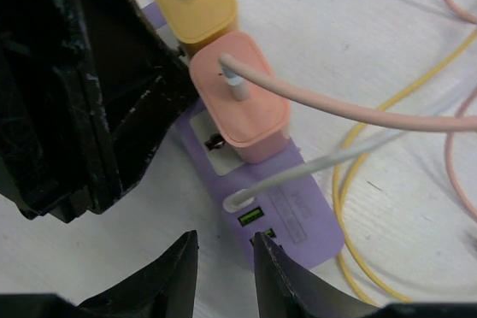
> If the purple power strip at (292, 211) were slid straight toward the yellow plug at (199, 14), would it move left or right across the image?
left
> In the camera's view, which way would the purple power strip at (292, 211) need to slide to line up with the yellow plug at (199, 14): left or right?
left
